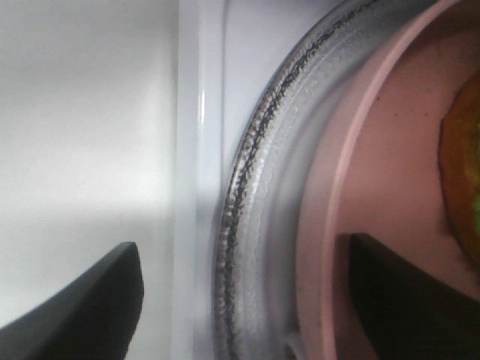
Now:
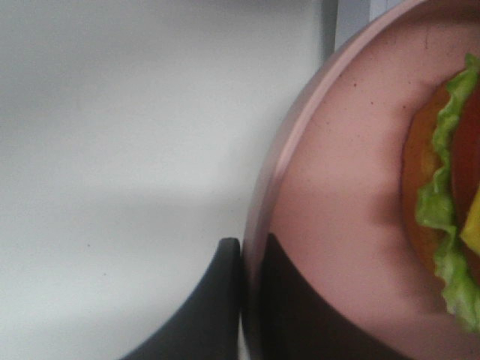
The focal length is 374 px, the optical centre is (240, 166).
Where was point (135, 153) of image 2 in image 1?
out of view
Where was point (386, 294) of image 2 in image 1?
out of view
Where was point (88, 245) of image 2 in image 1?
out of view
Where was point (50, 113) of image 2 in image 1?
out of view
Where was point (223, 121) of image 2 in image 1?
[32, 240]
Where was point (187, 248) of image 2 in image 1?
out of view
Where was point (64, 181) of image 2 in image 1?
out of view
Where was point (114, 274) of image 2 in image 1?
out of view
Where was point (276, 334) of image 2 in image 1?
on the gripper
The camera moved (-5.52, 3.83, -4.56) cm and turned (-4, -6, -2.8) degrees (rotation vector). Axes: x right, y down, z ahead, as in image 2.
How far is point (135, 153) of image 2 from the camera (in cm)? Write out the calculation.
Same point in image 1: out of view, so can't triangulate
Depth: about 18.7 cm
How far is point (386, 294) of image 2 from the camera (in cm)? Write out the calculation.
Same point in image 1: out of view, so can't triangulate
Depth: about 15.0 cm
